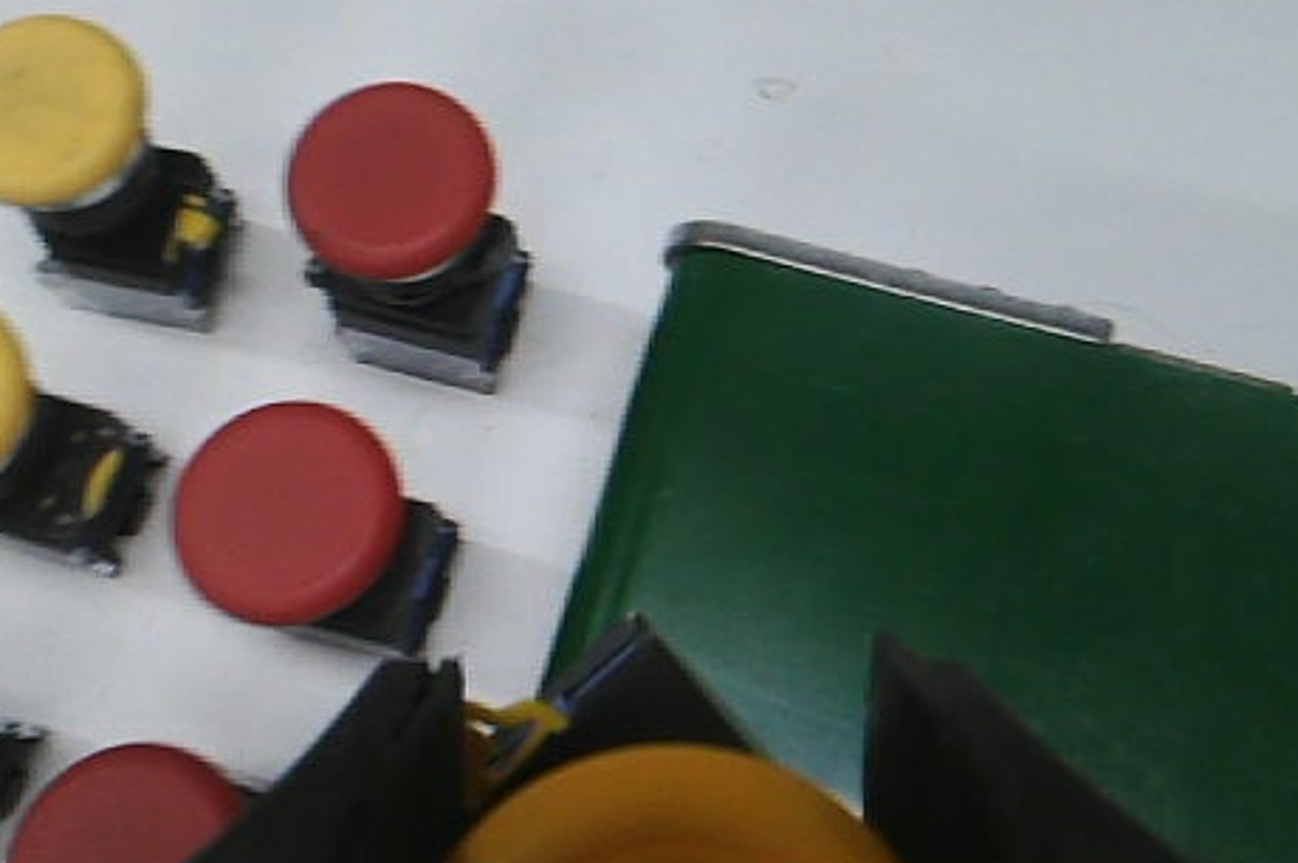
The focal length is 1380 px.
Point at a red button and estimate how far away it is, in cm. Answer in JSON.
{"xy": [390, 173], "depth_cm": 24.5}
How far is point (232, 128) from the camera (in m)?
0.329
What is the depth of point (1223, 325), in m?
0.316
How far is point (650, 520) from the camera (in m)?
0.234
